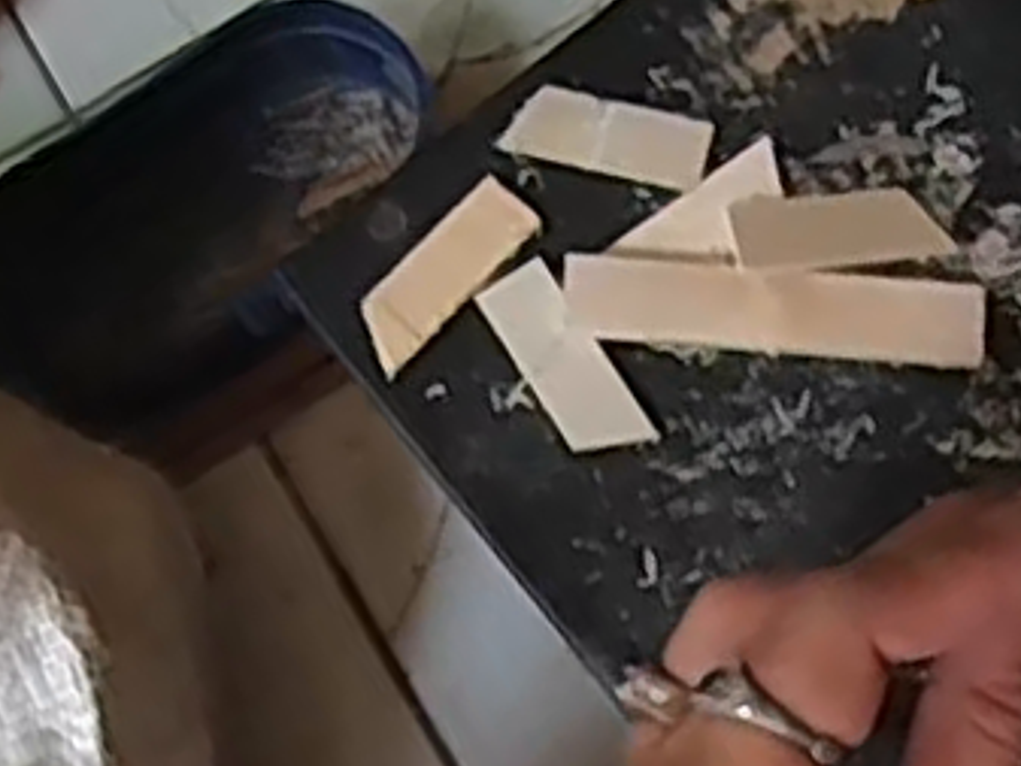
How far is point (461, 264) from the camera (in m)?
0.422
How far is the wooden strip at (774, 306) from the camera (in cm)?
41.5
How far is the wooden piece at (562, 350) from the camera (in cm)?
41.7
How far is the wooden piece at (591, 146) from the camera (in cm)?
43.6
